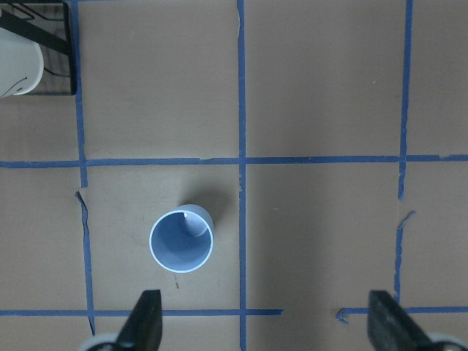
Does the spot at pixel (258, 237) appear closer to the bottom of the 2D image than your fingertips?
no
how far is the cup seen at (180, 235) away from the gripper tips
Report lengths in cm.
roughly 36.8 cm
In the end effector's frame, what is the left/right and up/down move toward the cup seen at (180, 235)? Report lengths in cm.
9.6 cm to the left, then 7.0 cm down
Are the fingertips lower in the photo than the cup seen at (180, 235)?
yes
